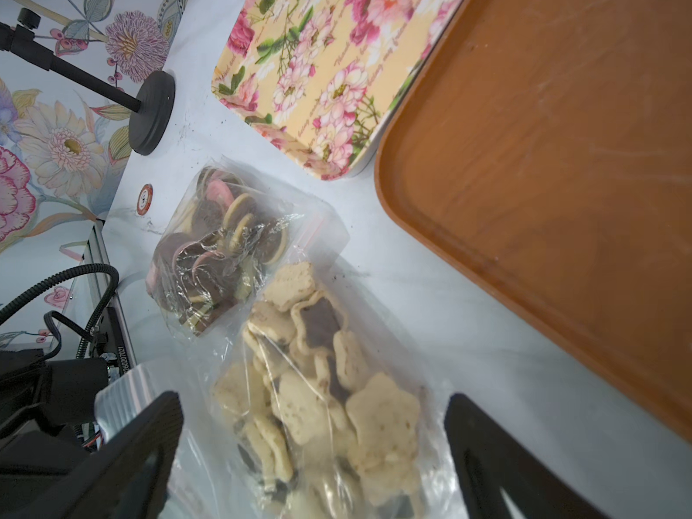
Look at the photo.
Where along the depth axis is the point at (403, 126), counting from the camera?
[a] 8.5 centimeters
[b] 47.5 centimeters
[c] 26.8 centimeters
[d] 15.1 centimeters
[d] 15.1 centimeters
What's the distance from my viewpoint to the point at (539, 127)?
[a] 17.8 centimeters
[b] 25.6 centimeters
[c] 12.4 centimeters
[c] 12.4 centimeters
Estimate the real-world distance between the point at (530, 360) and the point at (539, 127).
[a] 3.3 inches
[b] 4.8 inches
[a] 3.3 inches
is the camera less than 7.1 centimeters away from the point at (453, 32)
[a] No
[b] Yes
[a] No
